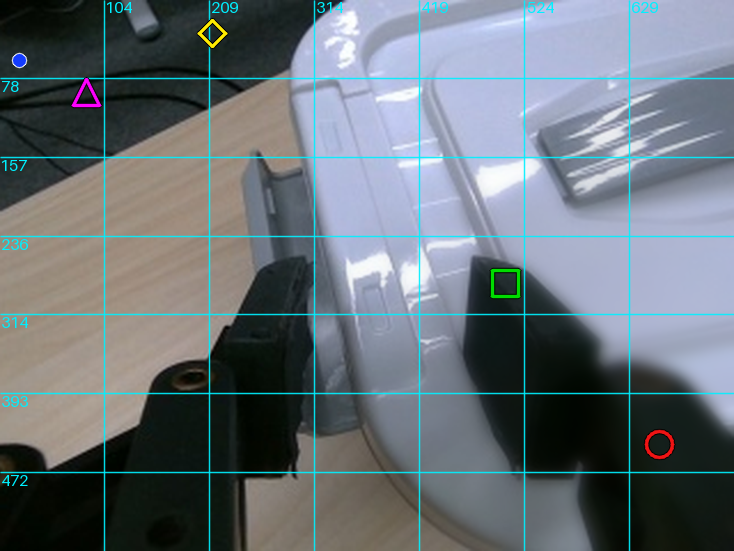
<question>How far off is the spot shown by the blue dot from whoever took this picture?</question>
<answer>1399 millimeters</answer>
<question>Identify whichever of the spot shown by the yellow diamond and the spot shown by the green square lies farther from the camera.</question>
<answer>The spot shown by the yellow diamond</answer>
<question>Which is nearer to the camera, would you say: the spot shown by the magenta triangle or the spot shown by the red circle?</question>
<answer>The spot shown by the red circle</answer>
